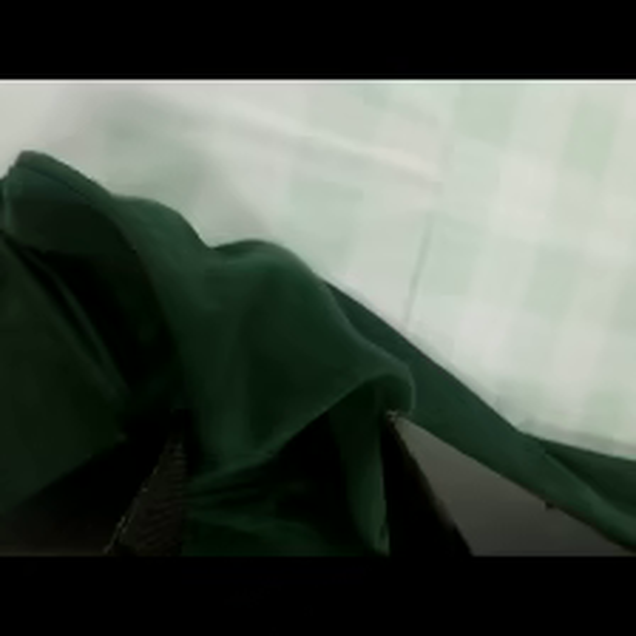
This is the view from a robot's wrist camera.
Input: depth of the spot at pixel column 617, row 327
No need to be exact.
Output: Approx. 17 in
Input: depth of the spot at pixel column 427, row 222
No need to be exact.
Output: Approx. 13 in
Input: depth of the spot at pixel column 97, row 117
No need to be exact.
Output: Approx. 10 in
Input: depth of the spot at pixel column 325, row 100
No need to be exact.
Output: Approx. 12 in
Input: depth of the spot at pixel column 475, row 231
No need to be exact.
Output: Approx. 14 in
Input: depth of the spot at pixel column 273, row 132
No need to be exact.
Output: Approx. 11 in
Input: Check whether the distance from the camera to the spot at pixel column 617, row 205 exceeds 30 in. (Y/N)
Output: N
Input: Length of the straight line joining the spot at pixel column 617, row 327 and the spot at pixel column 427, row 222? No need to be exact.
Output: Approx. 7 in
